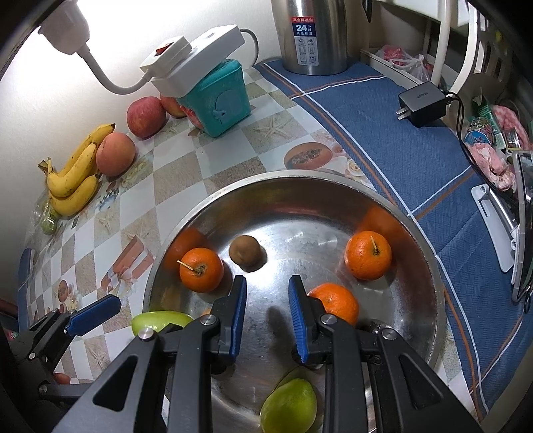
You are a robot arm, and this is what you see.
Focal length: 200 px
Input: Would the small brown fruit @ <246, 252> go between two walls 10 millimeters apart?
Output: no
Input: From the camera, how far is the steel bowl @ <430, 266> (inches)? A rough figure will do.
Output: 4 inches
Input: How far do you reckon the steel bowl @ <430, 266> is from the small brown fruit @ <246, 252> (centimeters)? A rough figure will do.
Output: 14 centimeters
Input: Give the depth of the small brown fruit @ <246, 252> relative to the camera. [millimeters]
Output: 159 millimeters
